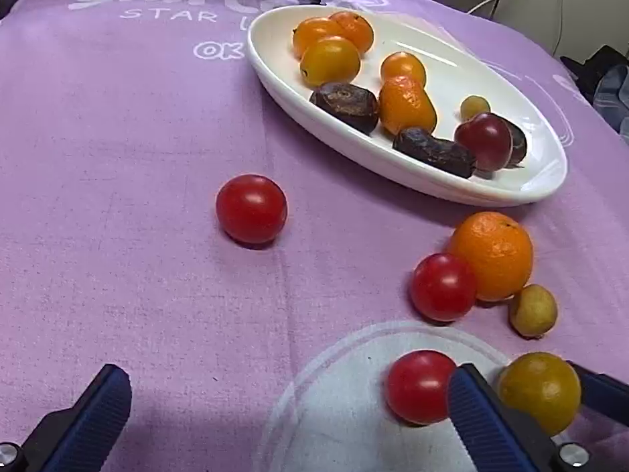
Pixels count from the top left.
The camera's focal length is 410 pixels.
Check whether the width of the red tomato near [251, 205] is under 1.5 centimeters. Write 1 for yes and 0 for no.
0
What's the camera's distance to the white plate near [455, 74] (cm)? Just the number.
34.2
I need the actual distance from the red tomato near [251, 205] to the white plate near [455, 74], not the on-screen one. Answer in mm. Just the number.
289
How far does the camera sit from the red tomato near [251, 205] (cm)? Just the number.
17.0
